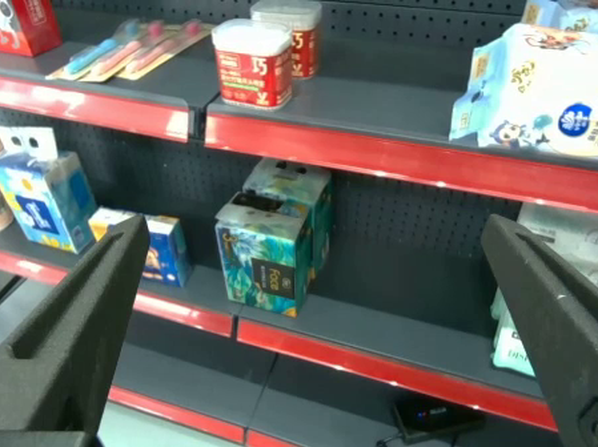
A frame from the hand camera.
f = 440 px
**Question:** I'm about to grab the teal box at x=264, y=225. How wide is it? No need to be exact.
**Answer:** approximately 142 millimeters

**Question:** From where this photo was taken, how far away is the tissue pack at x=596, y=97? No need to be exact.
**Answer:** approximately 379 millimeters

